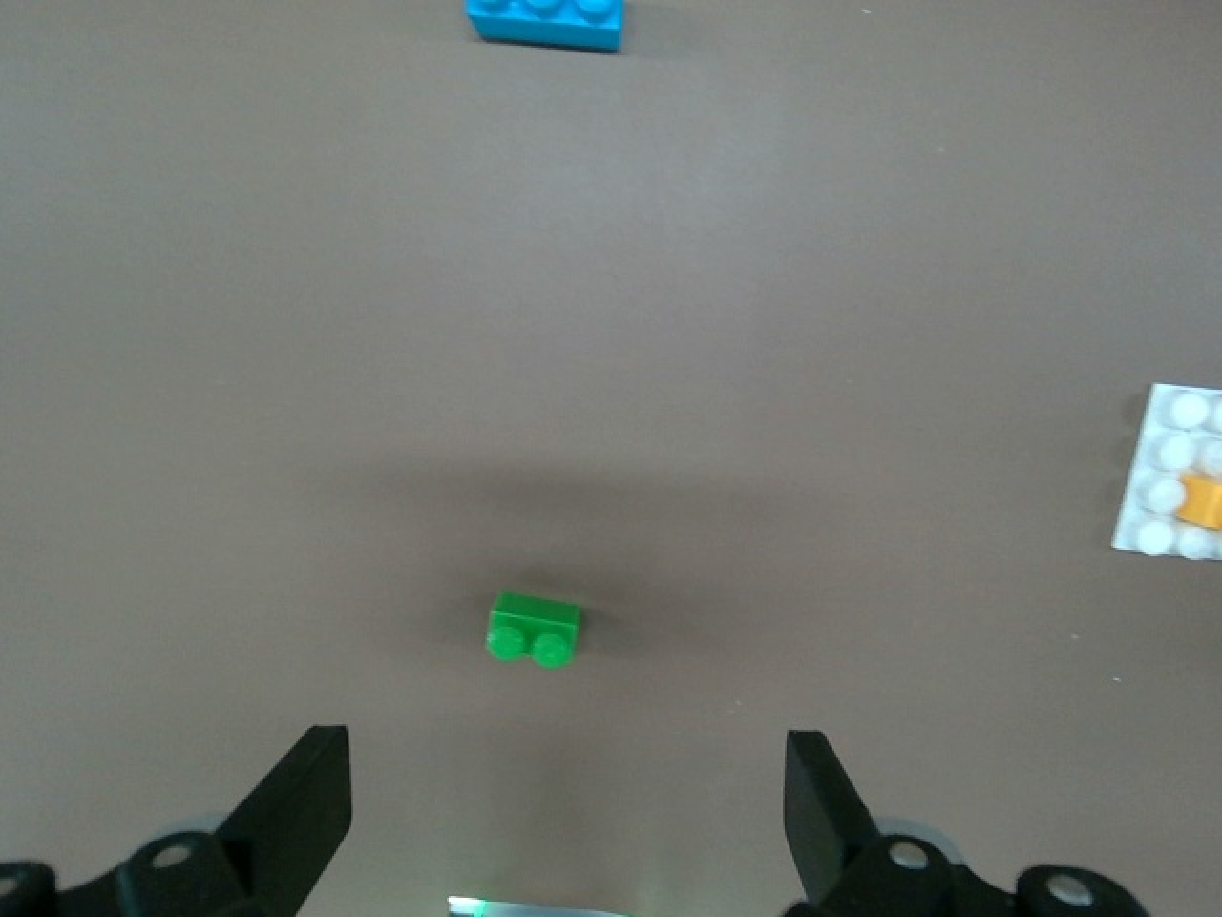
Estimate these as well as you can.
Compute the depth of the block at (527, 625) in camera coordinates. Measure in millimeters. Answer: 530 millimetres.
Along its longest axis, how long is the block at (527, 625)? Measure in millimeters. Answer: 63 millimetres.
